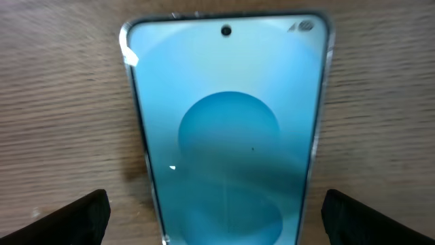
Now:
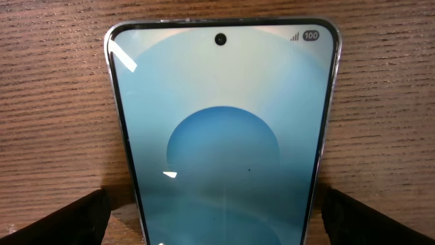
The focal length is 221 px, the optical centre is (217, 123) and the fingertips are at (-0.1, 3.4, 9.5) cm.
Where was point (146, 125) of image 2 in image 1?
[160, 111]
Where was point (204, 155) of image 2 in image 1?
[213, 137]
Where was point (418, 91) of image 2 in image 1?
[402, 74]
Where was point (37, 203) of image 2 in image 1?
[58, 187]
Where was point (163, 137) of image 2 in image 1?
[175, 121]
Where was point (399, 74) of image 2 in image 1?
[386, 59]
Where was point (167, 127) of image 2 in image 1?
[179, 112]
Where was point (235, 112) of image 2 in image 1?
[240, 96]
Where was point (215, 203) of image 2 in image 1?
[220, 180]
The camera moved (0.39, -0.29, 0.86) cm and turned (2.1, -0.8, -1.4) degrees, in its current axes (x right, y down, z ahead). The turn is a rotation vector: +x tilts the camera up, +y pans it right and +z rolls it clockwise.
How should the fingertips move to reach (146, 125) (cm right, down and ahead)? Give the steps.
In image 1: (160, 111)
Lens distortion: small
Without the rotation = (160, 111) rotated by (-2.1, 0.8, 1.4) degrees = (164, 118)
Shift in x = 164 - 146 = 18 px
Pixels from centre = 164 - 217 = -53 px
Depth = (focal length * move right - pixels from centre * move ahead) / shift = (221 * 0.39 - (-53) * 0.86) / 18 = (86.19 - (-45.58)) / 18 = 131.77 / 18 = 7.3 cm
Right of the camera = (x - centre x) * depth / focal length = (146 - 217) * 7.3 / 221 = -2.3 cm
Down from the camera = (y - centre y) * depth / focal length = (125 - 123) * 7.3 / 221 = 0.1 cm
Offset = (right, down, depth) - fingertips = (-2.3, 0.1, 7.3) - (-0.1, 3.4, 9.5) = (-2.2, -3.3, -2.2) cm
Between the fingers? no
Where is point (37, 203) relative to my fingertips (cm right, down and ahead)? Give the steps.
In image 1: (58, 187)
Lens distortion: small
Without the rotation = (58, 187) rotated by (-2.1, 0.8, 1.4) degrees = (59, 191)
Shift in x = 59 - 37 = 22 px
Pixels from centre = 59 - 217 = -158 px
Depth = (focal length * move right - pixels from centre * move ahead) / shift = (221 * 0.39 - (-158) * 0.86) / 22 = (86.19 - (-135.88)) / 22 = 222.07 / 22 = 10.1 cm
Right of the camera ~ -8.4 cm
Down from the camera ~ 3.7 cm
Offset = (right, down, depth) - fingertips = (-8.4, 3.7, 10.1) - (-0.1, 3.4, 9.5) = (-8.3, 0.3, 0.6) cm
Between the fingers? no
